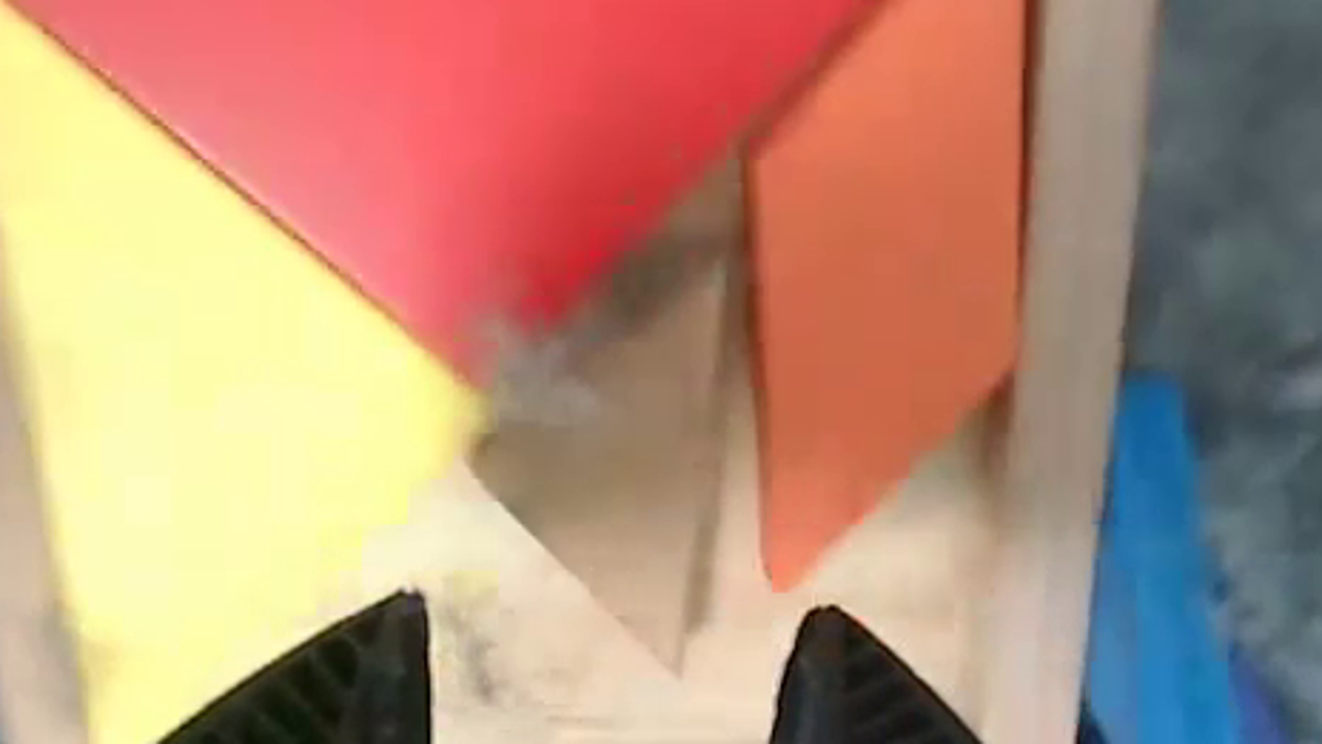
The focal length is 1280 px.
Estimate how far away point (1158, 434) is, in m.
0.136
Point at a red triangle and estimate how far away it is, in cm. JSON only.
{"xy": [471, 61], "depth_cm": 12.5}
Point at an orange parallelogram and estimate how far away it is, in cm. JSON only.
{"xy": [887, 238], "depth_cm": 12.8}
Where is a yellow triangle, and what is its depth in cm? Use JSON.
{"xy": [186, 377], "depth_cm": 14.0}
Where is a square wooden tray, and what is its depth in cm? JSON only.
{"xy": [1115, 178], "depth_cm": 12.5}
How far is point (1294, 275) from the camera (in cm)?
13.4
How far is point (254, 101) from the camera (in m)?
0.128
